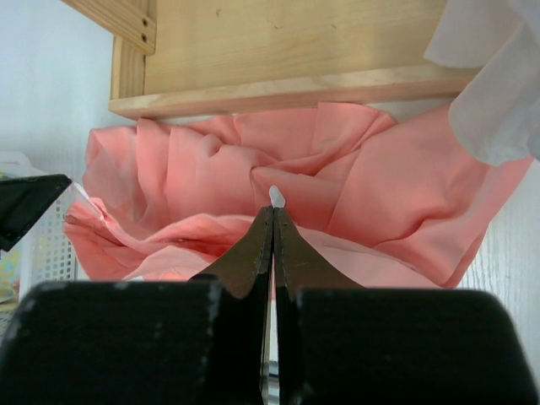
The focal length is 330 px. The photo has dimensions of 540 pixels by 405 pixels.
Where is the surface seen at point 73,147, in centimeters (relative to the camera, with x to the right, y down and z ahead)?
(-33.1, -9.5, 54.0)

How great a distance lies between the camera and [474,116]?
0.19 m

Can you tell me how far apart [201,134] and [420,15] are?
0.29 m

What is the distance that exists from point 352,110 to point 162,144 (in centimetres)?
24.1

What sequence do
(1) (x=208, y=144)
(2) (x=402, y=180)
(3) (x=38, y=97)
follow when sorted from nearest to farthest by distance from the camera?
(2) (x=402, y=180)
(1) (x=208, y=144)
(3) (x=38, y=97)

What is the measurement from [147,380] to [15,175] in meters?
0.61

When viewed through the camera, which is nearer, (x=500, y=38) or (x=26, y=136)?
(x=500, y=38)

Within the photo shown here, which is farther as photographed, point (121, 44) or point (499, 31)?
point (121, 44)

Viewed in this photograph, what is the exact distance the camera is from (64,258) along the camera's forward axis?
0.49 metres

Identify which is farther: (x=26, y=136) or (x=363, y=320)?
(x=26, y=136)

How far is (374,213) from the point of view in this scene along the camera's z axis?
313 millimetres

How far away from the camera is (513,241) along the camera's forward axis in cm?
30.5

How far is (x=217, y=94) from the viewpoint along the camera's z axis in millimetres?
389

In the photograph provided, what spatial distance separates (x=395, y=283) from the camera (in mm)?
293

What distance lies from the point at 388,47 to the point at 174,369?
405 mm

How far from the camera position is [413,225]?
0.30 metres

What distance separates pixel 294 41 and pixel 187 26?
0.17 meters

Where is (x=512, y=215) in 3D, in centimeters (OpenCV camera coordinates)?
(22.4, 1.0, 30.7)

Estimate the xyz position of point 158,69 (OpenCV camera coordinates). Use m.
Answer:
(-0.169, -0.197, 0.479)

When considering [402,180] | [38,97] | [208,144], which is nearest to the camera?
[402,180]

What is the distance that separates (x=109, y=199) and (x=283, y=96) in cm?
28.9

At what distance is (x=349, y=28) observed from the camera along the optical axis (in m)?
0.38

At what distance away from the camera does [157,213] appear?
1.379 feet
